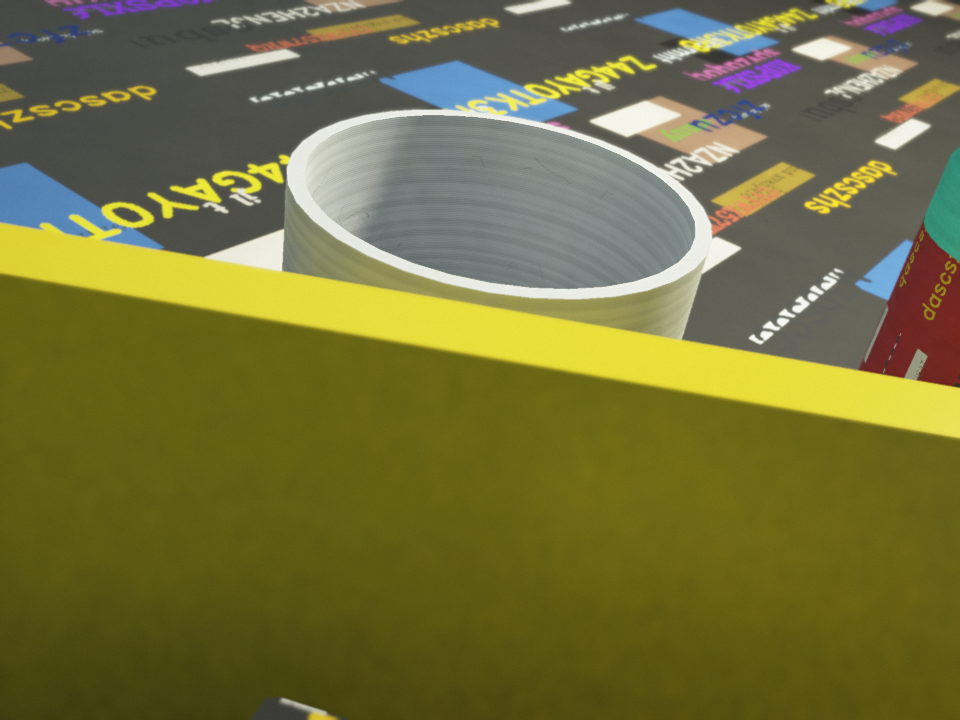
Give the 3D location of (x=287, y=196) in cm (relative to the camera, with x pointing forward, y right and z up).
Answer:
(17.8, -3.4, 2.9)

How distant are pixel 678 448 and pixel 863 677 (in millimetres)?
45

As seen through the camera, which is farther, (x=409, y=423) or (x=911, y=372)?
(x=911, y=372)

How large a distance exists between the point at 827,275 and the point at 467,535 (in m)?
0.337

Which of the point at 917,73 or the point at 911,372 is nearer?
the point at 911,372

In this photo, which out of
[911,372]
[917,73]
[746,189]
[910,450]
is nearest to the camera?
[910,450]

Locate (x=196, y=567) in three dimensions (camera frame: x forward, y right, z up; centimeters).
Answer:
(13.1, -3.7, -2.7)

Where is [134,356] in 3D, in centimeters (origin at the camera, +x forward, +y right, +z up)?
(11.4, -3.9, 0.0)

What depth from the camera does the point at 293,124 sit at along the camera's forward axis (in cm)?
47.2

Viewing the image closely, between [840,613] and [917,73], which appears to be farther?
[917,73]

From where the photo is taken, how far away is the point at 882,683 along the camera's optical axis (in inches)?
5.21

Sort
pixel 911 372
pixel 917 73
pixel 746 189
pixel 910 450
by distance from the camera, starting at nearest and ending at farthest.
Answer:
1. pixel 910 450
2. pixel 911 372
3. pixel 746 189
4. pixel 917 73

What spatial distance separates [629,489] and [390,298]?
36 millimetres

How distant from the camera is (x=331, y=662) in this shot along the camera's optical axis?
0.139 m

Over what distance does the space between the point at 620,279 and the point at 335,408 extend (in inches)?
4.64

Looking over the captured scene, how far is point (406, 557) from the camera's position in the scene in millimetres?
127

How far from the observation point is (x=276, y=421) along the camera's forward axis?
11.7 centimetres

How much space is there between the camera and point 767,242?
441 millimetres

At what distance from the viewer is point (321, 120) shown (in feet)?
1.578

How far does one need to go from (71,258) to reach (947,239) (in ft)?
0.610

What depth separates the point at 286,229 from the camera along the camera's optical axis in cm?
18.1

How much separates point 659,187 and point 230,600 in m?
0.120

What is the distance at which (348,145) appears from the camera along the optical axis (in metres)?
0.205
